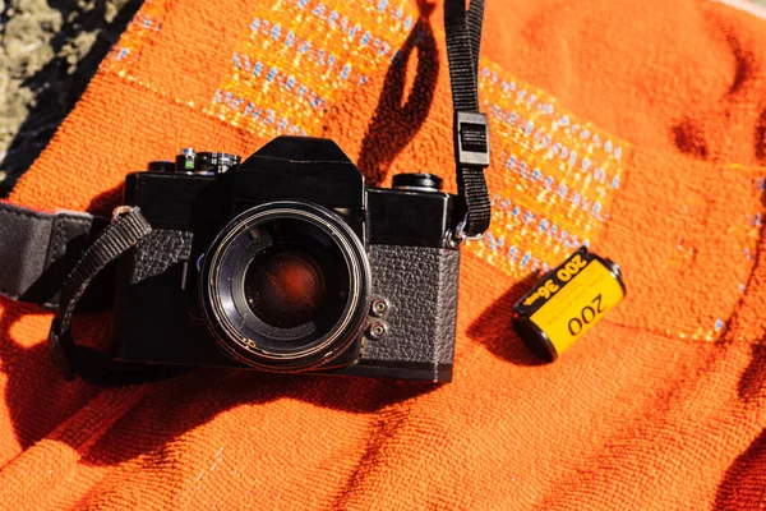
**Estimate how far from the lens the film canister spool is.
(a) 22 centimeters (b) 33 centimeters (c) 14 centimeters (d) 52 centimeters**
d

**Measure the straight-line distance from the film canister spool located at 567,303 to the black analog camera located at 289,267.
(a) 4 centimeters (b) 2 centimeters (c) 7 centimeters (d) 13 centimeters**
d

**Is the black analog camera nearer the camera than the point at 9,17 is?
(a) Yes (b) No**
a

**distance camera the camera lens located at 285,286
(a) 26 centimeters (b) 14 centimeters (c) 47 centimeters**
c

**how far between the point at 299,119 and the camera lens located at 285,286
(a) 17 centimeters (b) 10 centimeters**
b

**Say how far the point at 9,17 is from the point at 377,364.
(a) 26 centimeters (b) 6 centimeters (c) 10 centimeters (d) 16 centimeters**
a

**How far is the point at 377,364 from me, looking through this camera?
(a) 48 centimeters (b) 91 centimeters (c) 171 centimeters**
a

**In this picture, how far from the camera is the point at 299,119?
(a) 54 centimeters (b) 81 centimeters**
a

